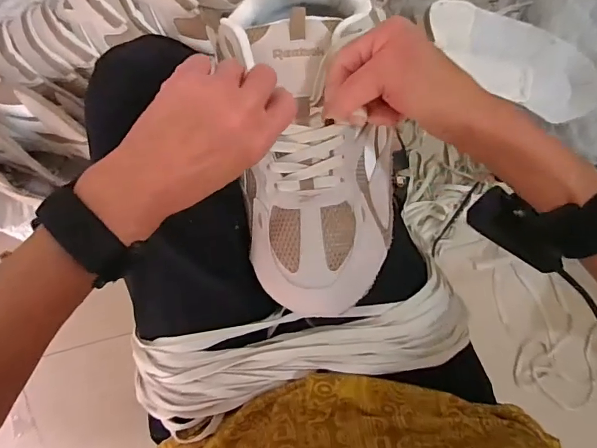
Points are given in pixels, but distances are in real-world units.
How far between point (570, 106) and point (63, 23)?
2.236ft

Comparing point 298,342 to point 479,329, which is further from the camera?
point 479,329

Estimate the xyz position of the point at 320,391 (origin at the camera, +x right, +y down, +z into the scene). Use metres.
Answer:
(0.017, 0.134, 0.362)

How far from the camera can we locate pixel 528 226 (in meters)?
0.311

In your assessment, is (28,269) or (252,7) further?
(252,7)

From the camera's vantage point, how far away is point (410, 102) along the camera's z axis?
26.4cm

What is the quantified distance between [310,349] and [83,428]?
67.3 centimetres

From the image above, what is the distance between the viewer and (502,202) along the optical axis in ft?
1.063

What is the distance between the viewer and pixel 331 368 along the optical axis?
14.55 inches

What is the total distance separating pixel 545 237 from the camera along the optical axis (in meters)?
0.304

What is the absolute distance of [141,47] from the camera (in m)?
0.337

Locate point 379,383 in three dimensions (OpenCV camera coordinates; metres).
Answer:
(0.066, 0.130, 0.371)

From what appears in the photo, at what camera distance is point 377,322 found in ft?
1.210

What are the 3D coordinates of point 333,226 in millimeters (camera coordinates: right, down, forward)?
(25, 1, 329)

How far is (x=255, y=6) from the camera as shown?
1.140ft

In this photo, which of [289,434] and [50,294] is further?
[289,434]

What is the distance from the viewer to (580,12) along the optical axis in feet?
2.040

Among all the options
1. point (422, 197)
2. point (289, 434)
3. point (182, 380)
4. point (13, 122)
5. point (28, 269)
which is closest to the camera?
point (28, 269)

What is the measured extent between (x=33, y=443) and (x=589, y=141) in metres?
1.028

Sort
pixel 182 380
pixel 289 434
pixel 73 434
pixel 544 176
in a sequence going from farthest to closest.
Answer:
1. pixel 73 434
2. pixel 182 380
3. pixel 289 434
4. pixel 544 176

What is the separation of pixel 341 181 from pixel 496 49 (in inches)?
18.91

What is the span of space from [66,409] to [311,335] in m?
0.665

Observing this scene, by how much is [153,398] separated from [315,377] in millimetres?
139
